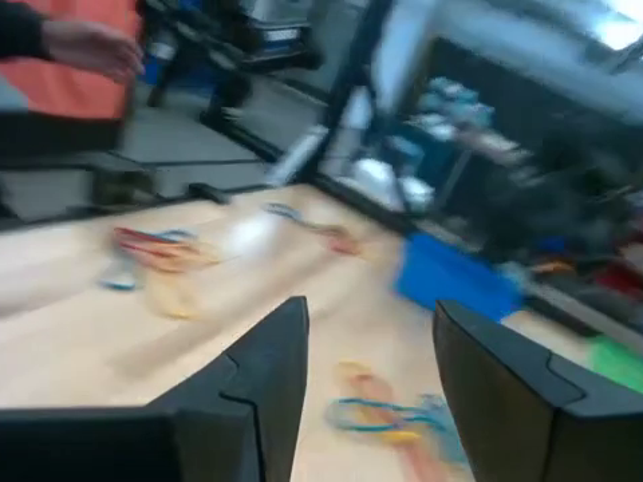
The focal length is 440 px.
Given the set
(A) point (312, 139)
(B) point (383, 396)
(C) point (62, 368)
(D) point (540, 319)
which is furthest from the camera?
(A) point (312, 139)

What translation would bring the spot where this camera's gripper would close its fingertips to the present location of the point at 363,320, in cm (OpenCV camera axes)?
(3.3, 6.7, 35.7)

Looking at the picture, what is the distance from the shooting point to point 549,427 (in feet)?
0.192

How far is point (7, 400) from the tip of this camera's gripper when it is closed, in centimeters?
23.1

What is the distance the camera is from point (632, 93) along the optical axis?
124.64 inches

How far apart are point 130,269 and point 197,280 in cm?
5.9

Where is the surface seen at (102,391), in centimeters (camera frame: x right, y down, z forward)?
(-13.2, 9.1, 26.3)

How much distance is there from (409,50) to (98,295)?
3.880 meters

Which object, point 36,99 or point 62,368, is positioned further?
point 36,99

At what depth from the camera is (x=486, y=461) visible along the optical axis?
7.6 cm

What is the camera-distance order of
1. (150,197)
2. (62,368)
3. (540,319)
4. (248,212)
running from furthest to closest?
(540,319), (248,212), (150,197), (62,368)

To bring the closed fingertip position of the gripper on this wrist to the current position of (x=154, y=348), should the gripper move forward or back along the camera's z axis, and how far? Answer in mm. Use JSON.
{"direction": "forward", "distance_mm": 201}

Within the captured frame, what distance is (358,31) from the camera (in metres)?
0.730

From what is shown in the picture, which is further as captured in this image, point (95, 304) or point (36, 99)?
point (36, 99)

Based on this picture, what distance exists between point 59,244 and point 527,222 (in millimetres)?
496

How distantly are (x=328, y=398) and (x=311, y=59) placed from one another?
0.633 metres

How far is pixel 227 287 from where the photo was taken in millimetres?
416

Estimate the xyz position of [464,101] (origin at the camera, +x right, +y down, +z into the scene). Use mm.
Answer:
(879, -861, 2644)

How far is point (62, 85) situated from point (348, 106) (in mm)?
1970

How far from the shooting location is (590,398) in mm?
61

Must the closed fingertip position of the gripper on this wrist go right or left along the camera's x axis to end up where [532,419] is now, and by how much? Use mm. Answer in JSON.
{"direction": "right", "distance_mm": 18}

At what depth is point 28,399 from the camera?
0.786ft

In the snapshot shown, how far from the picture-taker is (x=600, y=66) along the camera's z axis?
3229mm

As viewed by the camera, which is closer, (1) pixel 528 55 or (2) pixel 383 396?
(2) pixel 383 396

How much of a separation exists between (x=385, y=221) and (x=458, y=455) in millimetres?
478

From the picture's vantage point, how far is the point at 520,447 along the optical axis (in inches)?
2.57

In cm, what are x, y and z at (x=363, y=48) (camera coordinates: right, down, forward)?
(7.2, -32.5, 73.1)
